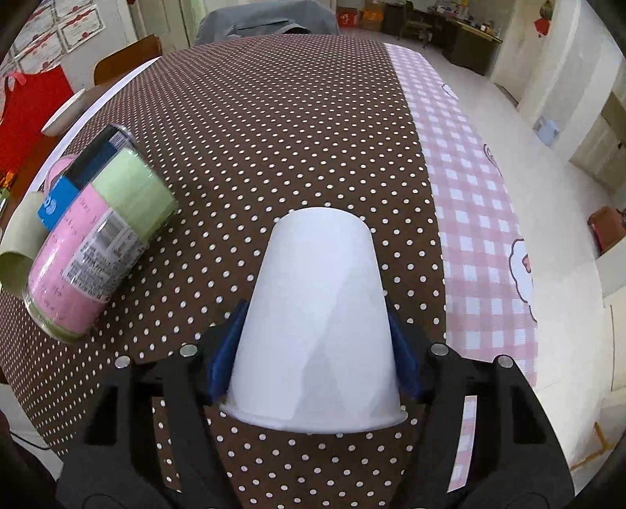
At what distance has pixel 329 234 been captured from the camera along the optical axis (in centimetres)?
10.0

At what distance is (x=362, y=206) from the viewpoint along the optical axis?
0.168 meters

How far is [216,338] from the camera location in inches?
3.29

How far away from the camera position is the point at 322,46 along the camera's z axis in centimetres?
35.3

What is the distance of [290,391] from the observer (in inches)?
2.48

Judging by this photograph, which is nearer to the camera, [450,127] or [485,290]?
[485,290]

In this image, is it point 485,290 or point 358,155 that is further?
point 358,155

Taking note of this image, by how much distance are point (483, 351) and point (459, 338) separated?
23 millimetres

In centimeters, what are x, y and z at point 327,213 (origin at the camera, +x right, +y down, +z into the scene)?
(0.6, -1.3, 10.7)

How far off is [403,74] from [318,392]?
407 mm

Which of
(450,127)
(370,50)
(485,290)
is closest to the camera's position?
(485,290)

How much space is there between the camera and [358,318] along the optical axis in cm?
8.2

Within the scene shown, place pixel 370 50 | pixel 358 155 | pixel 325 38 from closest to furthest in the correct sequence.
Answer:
pixel 358 155 < pixel 370 50 < pixel 325 38

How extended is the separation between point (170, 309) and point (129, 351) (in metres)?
0.048

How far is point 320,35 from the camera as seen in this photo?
16.06 inches

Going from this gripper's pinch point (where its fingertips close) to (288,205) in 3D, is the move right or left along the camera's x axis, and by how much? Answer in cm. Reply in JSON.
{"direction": "left", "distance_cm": 1.9}

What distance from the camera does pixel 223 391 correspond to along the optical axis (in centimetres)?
6.8

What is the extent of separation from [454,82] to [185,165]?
2.901 metres

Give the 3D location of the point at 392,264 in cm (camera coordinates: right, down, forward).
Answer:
(4.9, 1.4, 14.7)

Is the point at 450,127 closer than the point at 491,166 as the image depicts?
No

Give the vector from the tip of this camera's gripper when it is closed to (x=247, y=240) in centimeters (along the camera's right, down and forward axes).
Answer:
(-4.5, -3.8, 2.7)

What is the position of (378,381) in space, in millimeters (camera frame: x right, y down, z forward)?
(21, 46, 69)

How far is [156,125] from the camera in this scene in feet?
0.761

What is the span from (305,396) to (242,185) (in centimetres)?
15.5

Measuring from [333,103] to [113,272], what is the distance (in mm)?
258

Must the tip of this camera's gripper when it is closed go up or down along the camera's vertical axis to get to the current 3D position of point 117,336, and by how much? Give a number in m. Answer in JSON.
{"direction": "down", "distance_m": 0.030}

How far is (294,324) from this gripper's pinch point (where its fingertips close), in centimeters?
5.3
